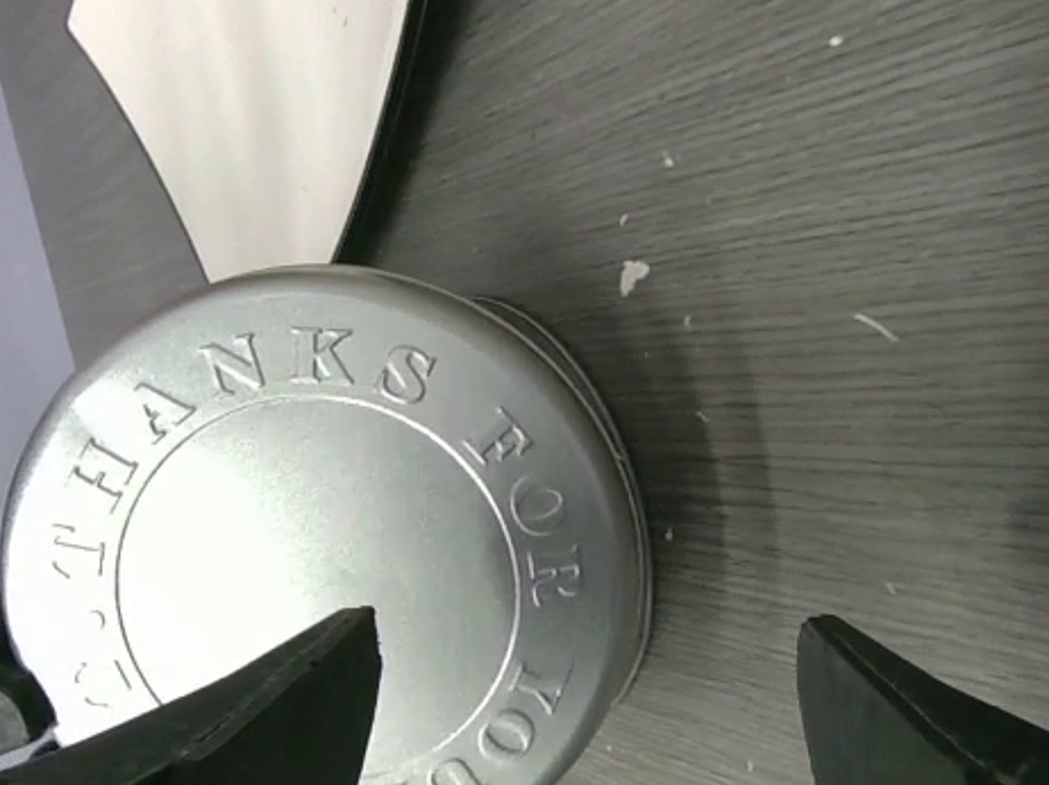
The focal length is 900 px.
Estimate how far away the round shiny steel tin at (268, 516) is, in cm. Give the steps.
Actual span ≈ 13.0 cm
Edges: (45, 415), (628, 680)
Span in pixels = √((628 - 45)² + (680 - 415)²) = 640 px
Distance from the camera = focal length × actual span / span in pixels = 900 × 13.0 / 640 = 18.3 cm
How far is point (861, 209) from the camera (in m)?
0.162
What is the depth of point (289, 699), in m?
0.108
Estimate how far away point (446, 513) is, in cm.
17.4
